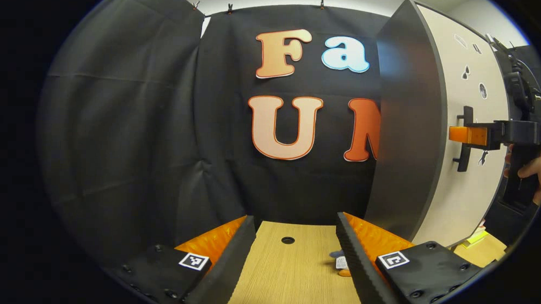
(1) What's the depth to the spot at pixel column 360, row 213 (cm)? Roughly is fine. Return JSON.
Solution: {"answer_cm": 73}
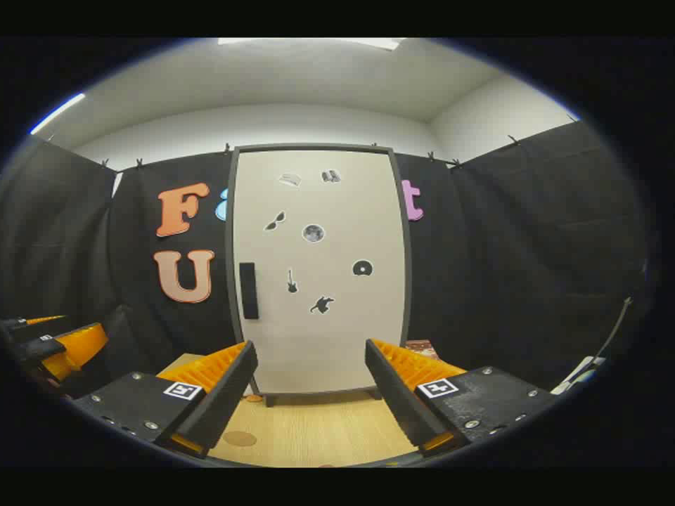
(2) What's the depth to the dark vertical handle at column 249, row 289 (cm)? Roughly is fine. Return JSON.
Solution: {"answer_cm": 45}
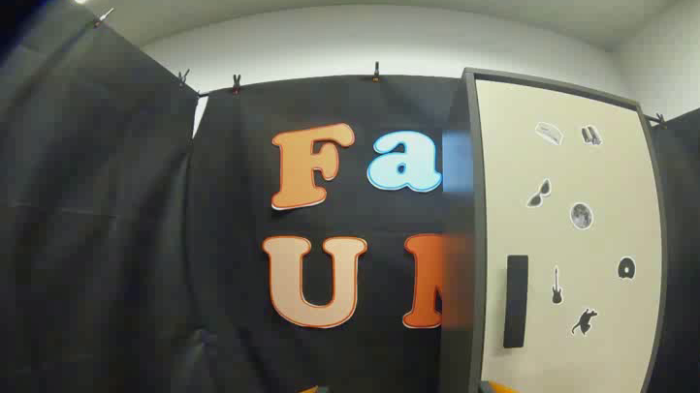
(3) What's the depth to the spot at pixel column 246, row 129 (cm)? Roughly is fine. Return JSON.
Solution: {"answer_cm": 114}
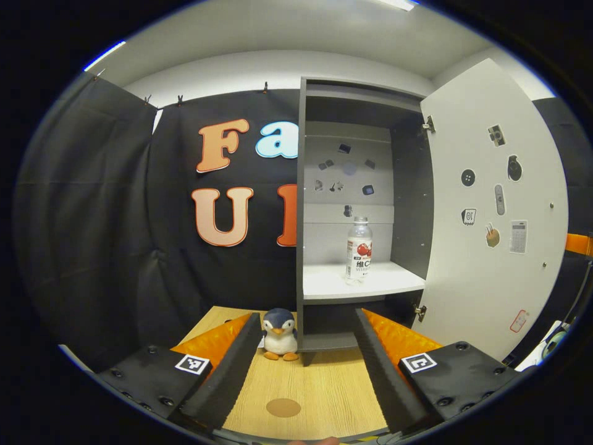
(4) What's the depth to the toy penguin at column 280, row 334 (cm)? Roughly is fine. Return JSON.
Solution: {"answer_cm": 51}
